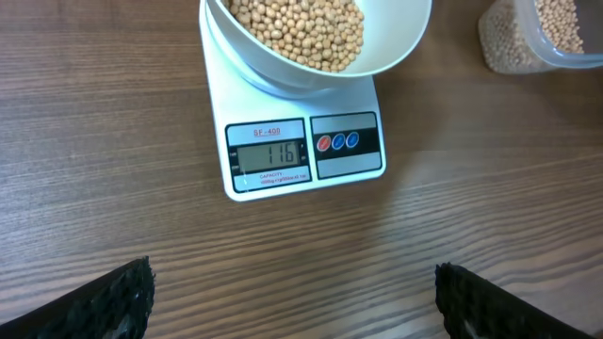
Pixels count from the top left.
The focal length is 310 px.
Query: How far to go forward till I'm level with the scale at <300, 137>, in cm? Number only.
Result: 17.8
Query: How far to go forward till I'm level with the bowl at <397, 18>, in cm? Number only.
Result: 20.1
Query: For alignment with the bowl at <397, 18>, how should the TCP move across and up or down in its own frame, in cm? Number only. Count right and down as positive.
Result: (7.6, -7.4)
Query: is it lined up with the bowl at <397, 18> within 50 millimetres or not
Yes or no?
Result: No
